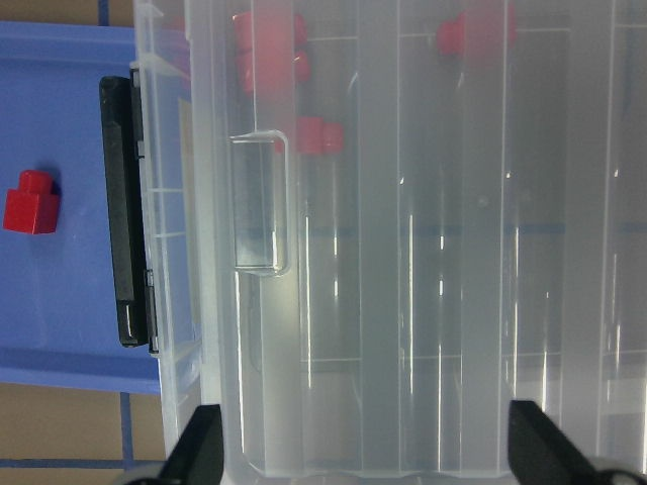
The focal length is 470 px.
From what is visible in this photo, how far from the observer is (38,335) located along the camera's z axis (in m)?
0.460

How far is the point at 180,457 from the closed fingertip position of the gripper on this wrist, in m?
0.067

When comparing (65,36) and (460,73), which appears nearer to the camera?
(460,73)

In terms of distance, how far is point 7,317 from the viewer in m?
0.459

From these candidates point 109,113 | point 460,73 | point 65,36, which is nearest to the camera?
point 460,73

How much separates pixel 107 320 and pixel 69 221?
0.336 feet

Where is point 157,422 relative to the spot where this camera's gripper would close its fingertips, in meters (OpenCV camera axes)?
(-0.184, 0.124, 0.310)

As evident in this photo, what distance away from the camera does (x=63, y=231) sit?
17.69 inches

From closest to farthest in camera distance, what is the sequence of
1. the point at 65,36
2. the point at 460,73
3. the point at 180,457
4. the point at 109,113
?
the point at 180,457
the point at 460,73
the point at 109,113
the point at 65,36

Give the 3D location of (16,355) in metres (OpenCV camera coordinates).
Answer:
(-0.306, 0.112, 0.458)

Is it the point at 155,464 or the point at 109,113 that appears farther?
the point at 155,464

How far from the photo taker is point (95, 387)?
0.447 metres

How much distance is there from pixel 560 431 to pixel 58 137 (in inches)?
18.63

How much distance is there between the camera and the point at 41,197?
425mm

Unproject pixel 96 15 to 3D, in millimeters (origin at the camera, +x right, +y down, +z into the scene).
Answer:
(-212, -207, 427)

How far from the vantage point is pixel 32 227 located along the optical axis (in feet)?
1.382

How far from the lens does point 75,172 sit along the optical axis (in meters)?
0.444

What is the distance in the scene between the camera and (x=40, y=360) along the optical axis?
45.5cm

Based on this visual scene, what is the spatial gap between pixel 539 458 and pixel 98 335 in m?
0.438

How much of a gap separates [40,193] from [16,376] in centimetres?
17.9

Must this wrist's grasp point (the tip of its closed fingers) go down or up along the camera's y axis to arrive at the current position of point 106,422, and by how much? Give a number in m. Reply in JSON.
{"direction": "down", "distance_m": 0.125}

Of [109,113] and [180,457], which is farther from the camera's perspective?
[109,113]

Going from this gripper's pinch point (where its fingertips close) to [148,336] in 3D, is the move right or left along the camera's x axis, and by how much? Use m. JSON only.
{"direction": "left", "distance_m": 0.128}

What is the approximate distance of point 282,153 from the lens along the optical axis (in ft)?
0.749

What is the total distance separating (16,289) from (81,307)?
66 millimetres

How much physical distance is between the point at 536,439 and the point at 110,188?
0.892ft

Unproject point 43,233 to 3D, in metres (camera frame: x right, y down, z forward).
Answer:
(-0.274, -0.008, 0.450)
